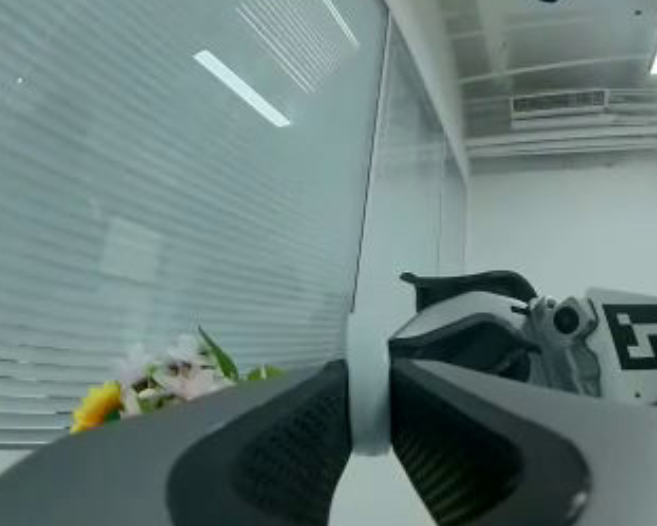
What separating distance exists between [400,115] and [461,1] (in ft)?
5.604

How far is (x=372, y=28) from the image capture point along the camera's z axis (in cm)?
105.4

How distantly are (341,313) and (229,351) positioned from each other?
1.344ft

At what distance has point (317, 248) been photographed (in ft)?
2.750

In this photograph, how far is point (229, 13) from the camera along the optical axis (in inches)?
19.93

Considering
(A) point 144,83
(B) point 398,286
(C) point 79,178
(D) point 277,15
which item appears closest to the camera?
(C) point 79,178

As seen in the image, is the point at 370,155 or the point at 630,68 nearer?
the point at 370,155

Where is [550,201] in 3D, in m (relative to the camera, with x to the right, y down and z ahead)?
(2.181, -0.532, 2.672)

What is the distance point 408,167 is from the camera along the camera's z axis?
1.423 meters

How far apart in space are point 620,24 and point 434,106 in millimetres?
1997

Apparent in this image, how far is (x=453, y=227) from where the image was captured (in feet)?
7.720

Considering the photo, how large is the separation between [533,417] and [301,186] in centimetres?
73.7

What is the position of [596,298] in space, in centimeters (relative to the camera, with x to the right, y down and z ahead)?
(17.7, 3.2, 17.4)

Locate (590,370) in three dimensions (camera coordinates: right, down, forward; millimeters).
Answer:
(159, 75, 162)

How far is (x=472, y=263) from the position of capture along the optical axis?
9.577 ft

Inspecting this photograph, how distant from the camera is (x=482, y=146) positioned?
281.5cm

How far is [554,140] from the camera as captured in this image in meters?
2.397

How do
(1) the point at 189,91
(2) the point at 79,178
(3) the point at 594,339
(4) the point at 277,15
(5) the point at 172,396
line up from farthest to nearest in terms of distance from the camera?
1. (4) the point at 277,15
2. (1) the point at 189,91
3. (2) the point at 79,178
4. (5) the point at 172,396
5. (3) the point at 594,339

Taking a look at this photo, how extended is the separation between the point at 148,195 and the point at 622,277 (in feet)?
11.137

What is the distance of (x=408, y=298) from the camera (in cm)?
144.9

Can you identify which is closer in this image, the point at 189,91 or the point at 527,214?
the point at 189,91

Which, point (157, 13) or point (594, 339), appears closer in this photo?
point (594, 339)

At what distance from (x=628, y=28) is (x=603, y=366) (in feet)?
11.007
